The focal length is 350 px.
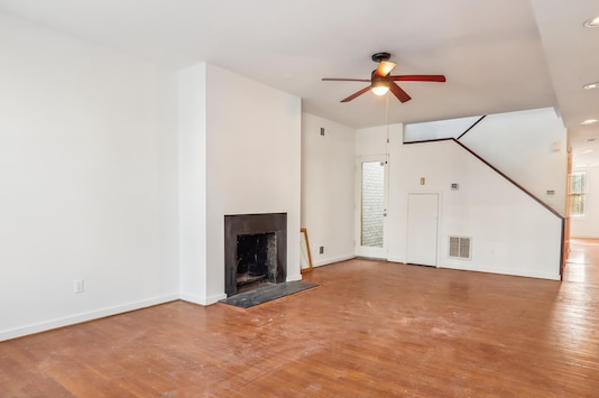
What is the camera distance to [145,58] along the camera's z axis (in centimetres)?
411

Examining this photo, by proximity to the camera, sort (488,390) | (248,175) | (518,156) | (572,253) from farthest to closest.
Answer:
(572,253), (518,156), (248,175), (488,390)

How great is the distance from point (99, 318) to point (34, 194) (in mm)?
1442

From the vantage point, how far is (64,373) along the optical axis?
8.43ft

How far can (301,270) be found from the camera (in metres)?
6.21

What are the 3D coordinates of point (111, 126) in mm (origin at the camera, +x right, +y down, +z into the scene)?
(-2071, -805, 3857)

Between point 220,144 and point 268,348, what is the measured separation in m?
2.54

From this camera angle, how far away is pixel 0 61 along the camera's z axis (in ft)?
10.2

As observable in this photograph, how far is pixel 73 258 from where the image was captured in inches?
140

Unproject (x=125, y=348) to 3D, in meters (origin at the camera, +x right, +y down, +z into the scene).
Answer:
(-1.51, 1.29, 3.04)

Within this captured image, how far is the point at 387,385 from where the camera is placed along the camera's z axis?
8.07 ft

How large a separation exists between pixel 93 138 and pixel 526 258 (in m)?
6.78

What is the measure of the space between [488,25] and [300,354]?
338cm

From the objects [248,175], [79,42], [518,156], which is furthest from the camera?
[518,156]

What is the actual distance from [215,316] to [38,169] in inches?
89.9

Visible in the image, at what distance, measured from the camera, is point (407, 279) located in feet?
19.0

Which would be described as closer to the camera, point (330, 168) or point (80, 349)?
point (80, 349)

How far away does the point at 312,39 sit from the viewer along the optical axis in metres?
3.56

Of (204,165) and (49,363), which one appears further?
(204,165)

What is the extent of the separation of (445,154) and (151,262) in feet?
18.2

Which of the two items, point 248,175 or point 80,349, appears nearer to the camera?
point 80,349

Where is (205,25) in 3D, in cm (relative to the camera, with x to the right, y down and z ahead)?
(-89, -165, 331)

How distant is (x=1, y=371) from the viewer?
102 inches
